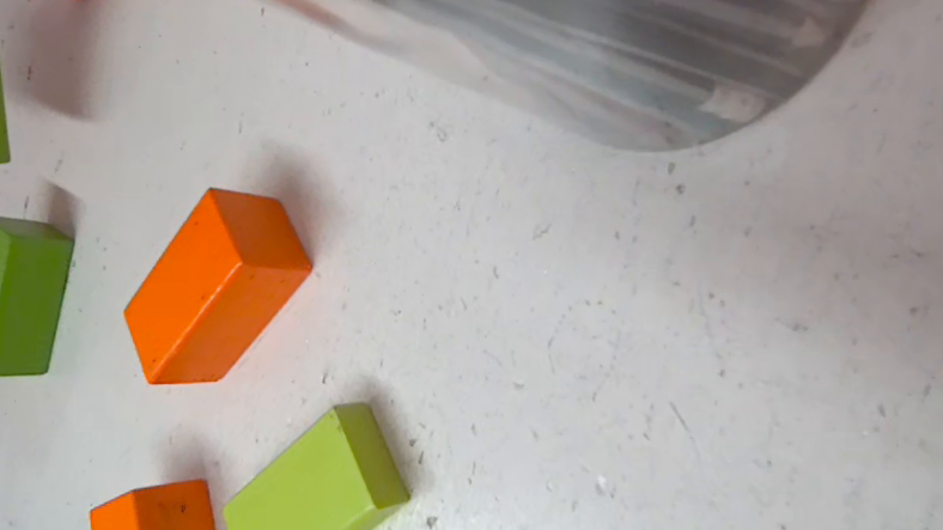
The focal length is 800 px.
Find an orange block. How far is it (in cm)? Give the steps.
Pixel: (231, 266)
Edge pixels: (145, 371), (280, 205)
Apparent span = √((280 - 145)² + (371 - 205)²) = 214 px
Real span ≈ 6.8 cm
Depth = focal length · real span / apparent span = 800 · 6.8 / 214 = 25.4 cm
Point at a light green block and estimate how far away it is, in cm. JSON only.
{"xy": [327, 491], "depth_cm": 22.7}
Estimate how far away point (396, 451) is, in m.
0.231
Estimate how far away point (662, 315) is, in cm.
18.2
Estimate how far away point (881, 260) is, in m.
0.155
